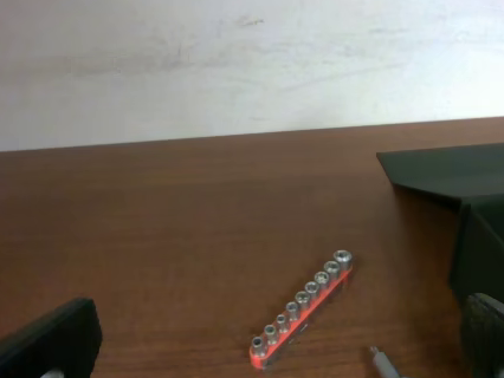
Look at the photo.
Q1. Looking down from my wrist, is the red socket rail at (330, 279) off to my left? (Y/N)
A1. N.

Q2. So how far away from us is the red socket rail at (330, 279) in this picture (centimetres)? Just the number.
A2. 31.9

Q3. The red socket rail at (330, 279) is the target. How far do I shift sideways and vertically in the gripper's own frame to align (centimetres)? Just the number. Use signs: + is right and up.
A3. (4.1, -14.1)

